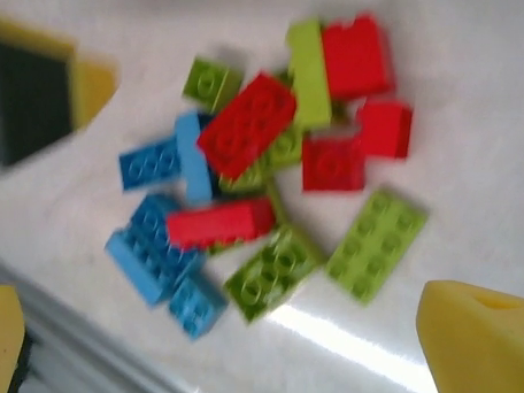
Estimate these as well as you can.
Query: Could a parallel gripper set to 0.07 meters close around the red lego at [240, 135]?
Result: yep
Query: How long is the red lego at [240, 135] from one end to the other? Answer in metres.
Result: 0.067 meters
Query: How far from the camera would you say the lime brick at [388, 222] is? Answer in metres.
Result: 0.256 meters
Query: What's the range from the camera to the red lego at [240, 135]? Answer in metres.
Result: 0.280 meters
